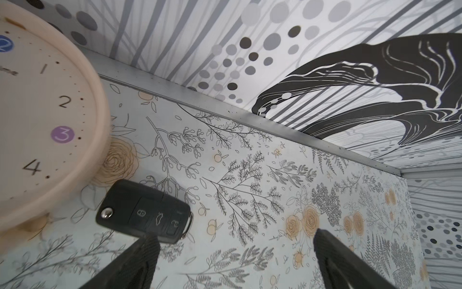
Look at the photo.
The sideways correction needed to align the end effector with the car key @ column 143, row 212 is 71mm to the left.
The image puts the car key @ column 143, row 212 at a depth of 128mm.
